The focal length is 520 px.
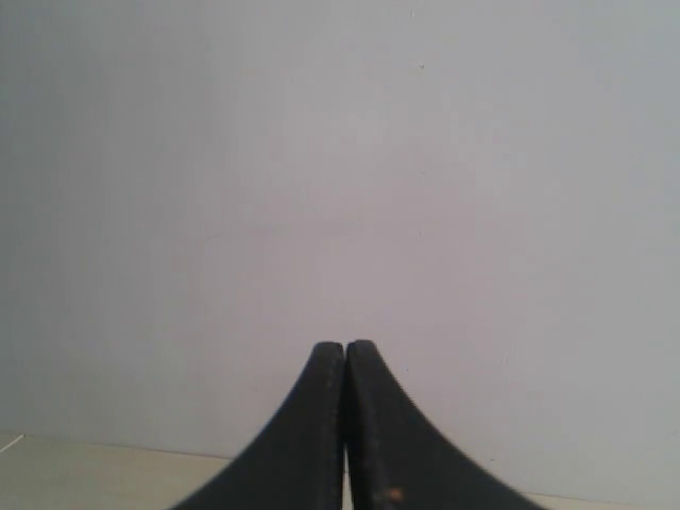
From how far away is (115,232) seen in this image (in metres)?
0.764

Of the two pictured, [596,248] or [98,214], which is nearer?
[596,248]

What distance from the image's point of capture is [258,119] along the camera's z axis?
2.070 feet

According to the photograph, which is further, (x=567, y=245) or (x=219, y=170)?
(x=219, y=170)

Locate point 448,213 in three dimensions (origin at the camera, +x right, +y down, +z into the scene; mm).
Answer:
(124, -24, 587)

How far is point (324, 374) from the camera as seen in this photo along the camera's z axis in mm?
98

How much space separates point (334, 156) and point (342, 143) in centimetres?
1.9

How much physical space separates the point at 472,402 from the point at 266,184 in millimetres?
371

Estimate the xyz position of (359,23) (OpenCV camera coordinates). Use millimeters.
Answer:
(23, -224, 559)

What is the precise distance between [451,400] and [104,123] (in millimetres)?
582

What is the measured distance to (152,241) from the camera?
2.446 feet

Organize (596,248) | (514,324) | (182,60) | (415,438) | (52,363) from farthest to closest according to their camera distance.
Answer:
(52,363)
(182,60)
(514,324)
(596,248)
(415,438)

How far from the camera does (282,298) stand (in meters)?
0.699

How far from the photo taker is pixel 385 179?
0.600 m

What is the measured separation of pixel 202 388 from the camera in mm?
799

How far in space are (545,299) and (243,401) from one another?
0.453m

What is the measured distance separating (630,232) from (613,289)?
6.4cm

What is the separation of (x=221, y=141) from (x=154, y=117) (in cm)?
10.1

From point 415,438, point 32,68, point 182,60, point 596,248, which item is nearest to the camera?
point 415,438

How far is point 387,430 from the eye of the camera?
3.14 inches

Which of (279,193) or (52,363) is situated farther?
(52,363)

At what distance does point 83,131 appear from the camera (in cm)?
72.8

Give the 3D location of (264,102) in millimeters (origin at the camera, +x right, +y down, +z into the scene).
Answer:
(-88, -157, 622)
